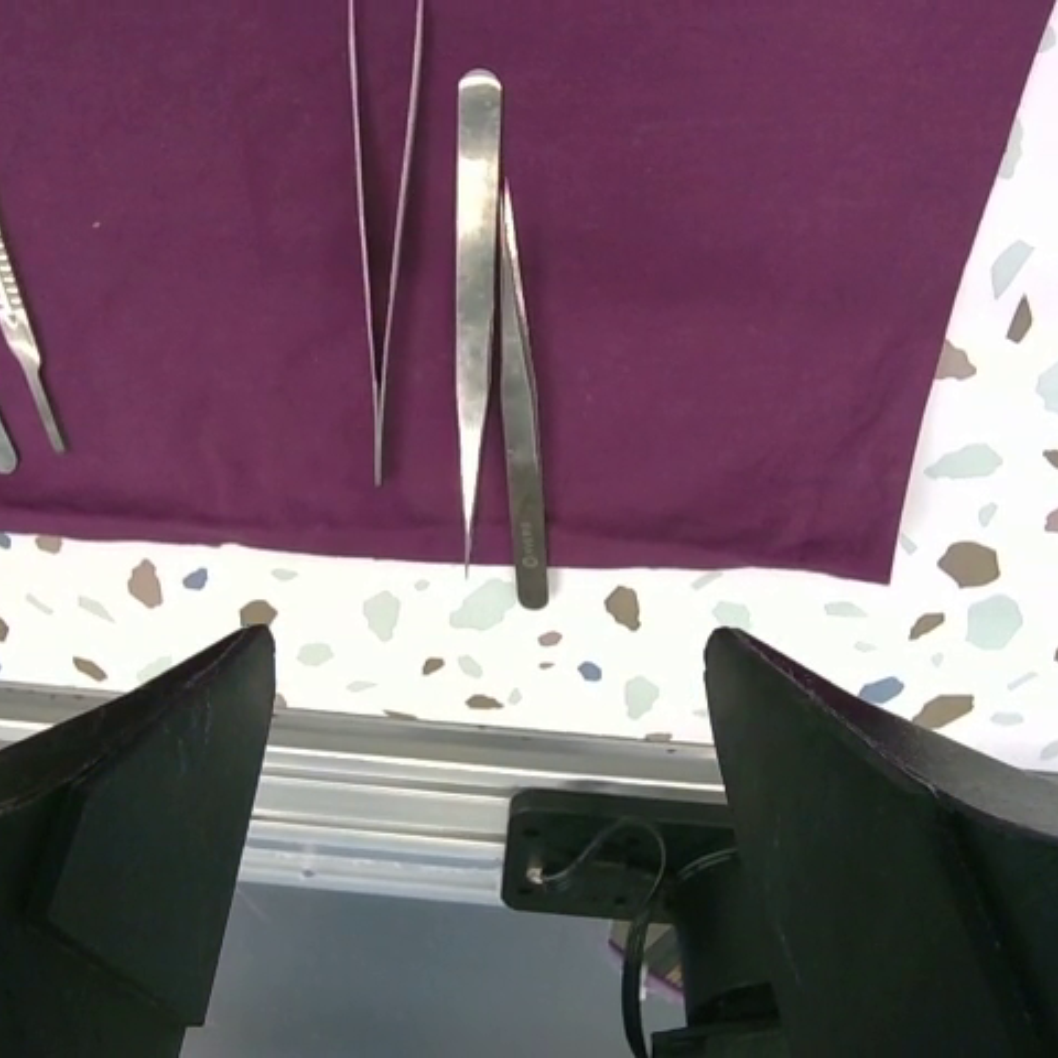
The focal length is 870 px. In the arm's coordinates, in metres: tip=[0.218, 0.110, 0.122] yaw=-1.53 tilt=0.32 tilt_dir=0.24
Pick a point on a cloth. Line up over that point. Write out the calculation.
Cloth: pixel (750, 181)
Spot straight below the gripper: (517, 400)
Offset right in the picture ~ 0.056 m
Offset up in the picture ~ 0.058 m
Picture right, in the arm's axes = (cos(yaw), sin(yaw)) = (cos(-1.53), sin(-1.53)) = (0.041, -0.999)
Picture up, in the arm's axes = (-sin(yaw), cos(yaw)) = (0.999, 0.041)
Move = offset right * picture right + offset up * picture up = 0.056 * (0.041, -0.999) + 0.058 * (0.999, 0.041) = (0.060, -0.054) m
New position = tip + move = (0.218, 0.110) + (0.060, -0.054) = (0.278, 0.056) m
Distance to move = sqrt(0.060**2 + (-0.054)**2) = 0.081 m
Lined up already (within 0.02 m)? 0.081 >= 0.02, so no
